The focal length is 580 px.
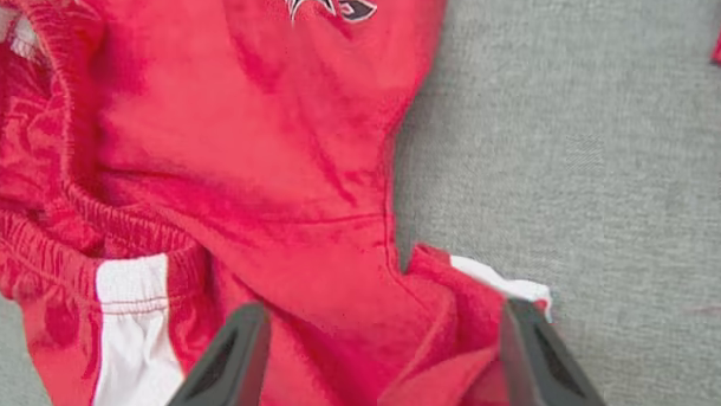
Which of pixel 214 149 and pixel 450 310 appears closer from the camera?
pixel 450 310

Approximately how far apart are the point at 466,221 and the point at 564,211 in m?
0.030

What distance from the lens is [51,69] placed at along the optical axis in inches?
10.43

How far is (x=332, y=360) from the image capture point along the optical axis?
173 mm

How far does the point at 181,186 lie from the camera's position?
0.731 ft

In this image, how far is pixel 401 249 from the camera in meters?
0.194

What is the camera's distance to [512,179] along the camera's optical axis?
0.187 meters

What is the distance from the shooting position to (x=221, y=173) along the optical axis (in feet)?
0.684

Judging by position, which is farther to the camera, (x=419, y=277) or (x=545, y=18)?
(x=545, y=18)

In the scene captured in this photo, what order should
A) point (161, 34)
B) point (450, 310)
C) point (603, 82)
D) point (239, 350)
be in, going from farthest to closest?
point (161, 34) → point (603, 82) → point (450, 310) → point (239, 350)

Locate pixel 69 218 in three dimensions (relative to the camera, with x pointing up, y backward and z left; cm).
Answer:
(-0.6, -23.3, 11.5)

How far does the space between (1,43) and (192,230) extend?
0.452 feet

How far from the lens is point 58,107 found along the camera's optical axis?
256 millimetres

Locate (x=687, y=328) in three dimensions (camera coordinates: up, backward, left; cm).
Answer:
(-3.4, -15.3, -8.9)

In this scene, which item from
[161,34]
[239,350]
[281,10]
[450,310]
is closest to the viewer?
[239,350]

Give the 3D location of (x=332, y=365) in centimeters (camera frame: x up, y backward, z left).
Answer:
(-4.9, -17.2, 0.9)

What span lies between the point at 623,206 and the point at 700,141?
0.093 ft

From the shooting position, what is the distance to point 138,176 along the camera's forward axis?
235 mm

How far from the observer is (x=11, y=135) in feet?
0.855

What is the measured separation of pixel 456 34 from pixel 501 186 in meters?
0.063

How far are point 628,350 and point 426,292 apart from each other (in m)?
0.058

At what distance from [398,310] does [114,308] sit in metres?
0.097
